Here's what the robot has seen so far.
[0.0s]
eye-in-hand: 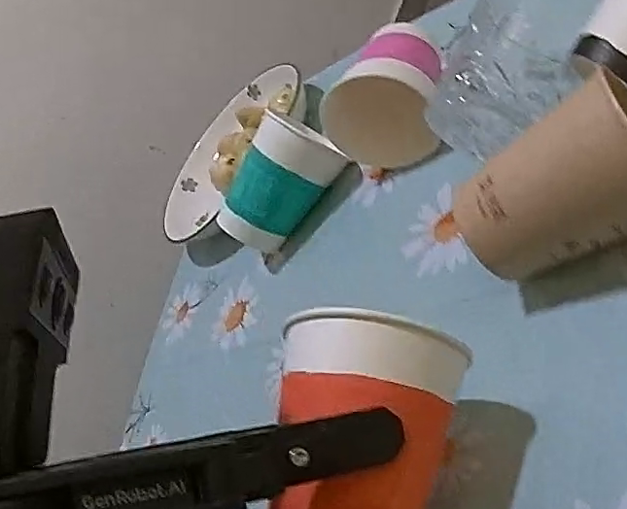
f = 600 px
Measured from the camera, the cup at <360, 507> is 180 mm away.
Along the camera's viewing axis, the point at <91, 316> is 815 mm out.
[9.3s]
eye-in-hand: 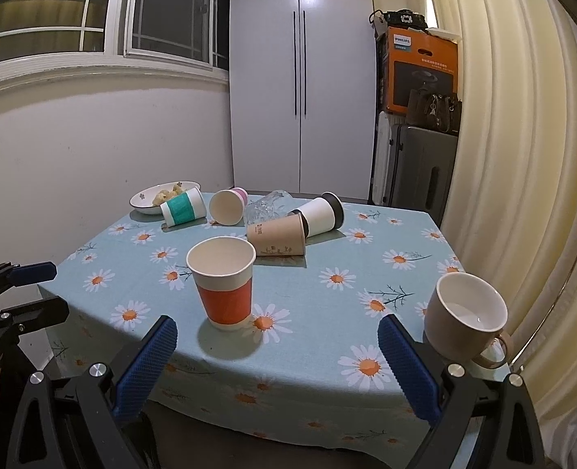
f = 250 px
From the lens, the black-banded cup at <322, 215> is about 451 mm away.
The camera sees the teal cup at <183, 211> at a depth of 498 mm.
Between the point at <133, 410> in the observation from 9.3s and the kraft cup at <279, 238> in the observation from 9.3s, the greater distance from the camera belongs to the kraft cup at <279, 238> in the observation from 9.3s.
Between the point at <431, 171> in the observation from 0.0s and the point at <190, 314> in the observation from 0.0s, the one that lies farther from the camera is the point at <190, 314> in the observation from 0.0s.
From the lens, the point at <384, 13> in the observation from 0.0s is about 1419 mm away.
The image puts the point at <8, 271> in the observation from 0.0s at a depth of 164 mm.
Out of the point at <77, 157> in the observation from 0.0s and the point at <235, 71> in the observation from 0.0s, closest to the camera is the point at <77, 157> in the observation from 0.0s.
